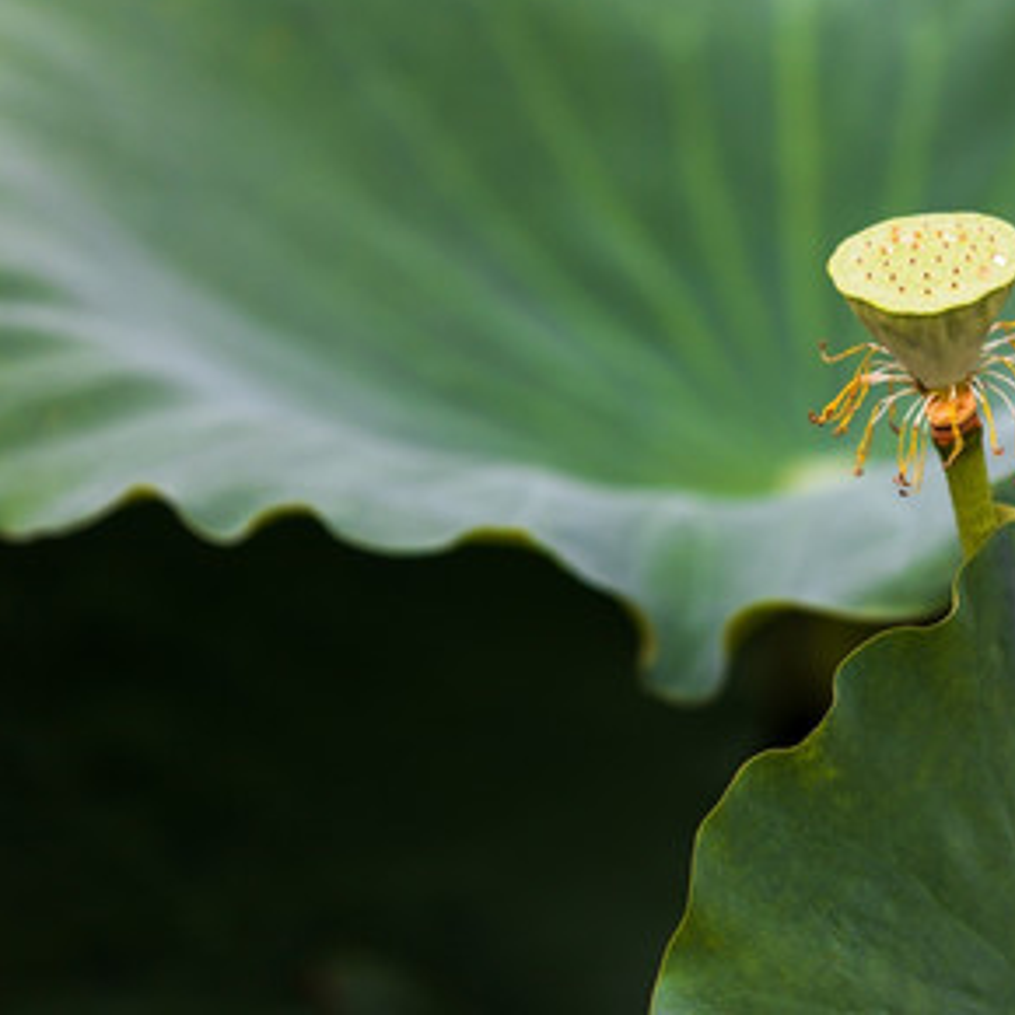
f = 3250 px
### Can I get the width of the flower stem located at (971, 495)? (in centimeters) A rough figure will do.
My estimate is 1 cm.

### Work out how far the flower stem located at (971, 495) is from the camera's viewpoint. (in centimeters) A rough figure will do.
About 72 cm.

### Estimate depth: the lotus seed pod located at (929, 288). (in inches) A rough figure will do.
It's 27 in away.

